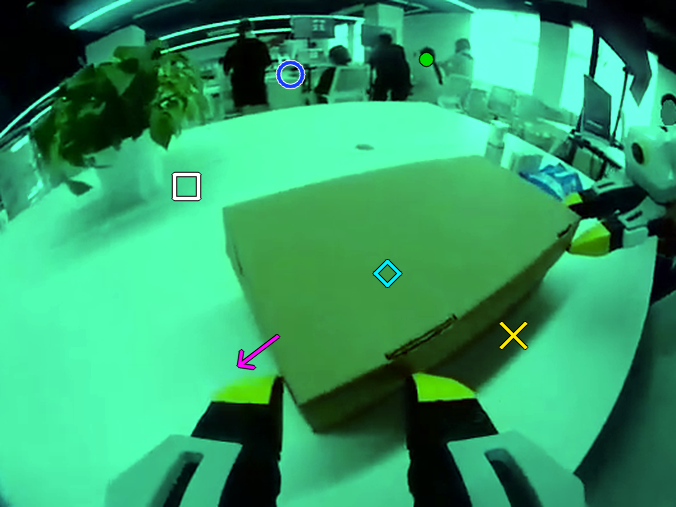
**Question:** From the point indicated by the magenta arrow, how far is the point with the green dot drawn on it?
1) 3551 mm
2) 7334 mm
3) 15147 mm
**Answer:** 1)

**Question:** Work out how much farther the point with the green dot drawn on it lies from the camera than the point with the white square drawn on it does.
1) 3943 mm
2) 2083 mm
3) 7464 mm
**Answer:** 2)

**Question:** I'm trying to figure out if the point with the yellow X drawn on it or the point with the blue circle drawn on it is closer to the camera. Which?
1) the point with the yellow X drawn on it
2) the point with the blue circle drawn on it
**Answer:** 1)

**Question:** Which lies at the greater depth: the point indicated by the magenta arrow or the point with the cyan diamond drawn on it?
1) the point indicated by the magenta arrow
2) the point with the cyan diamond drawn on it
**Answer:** 1)

